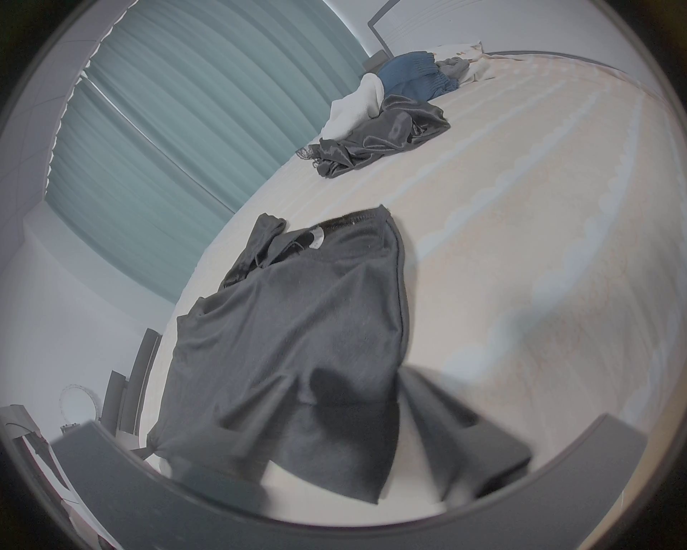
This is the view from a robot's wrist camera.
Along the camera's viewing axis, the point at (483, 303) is 3.2 inches out.
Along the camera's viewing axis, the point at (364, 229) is 6.4 inches out.
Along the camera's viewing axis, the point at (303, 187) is 15.4 inches out.
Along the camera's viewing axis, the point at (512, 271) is 3.0 inches out.
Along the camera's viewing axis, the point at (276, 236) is 10.5 inches out.
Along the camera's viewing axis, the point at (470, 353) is 2.9 inches out.
